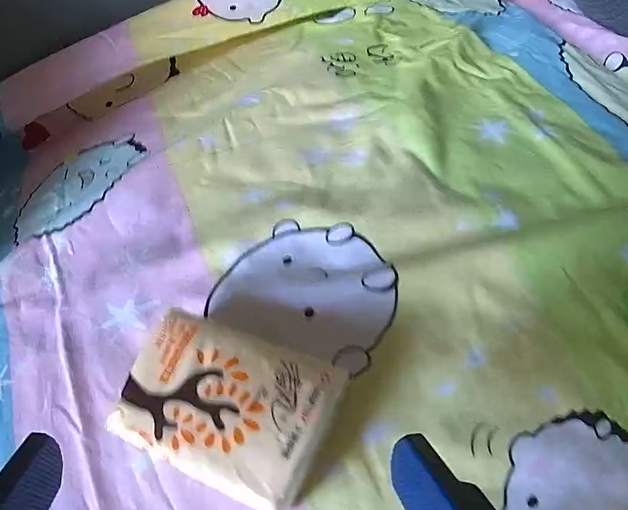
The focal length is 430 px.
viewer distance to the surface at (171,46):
0.29 meters
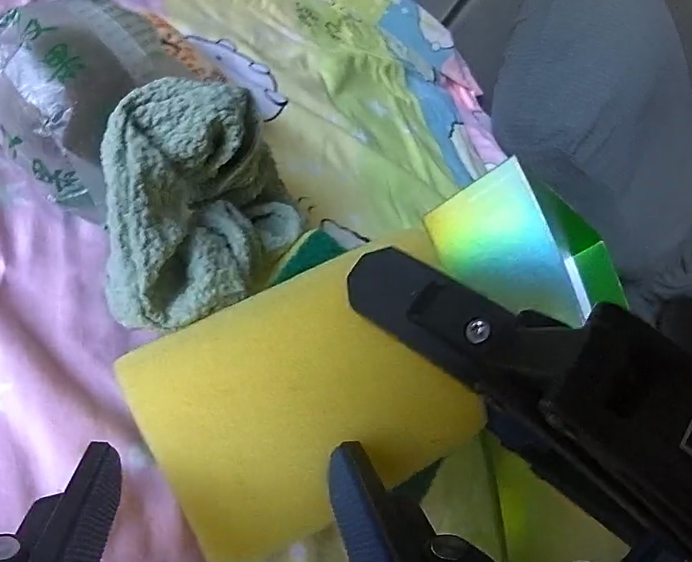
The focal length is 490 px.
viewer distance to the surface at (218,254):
0.13 meters
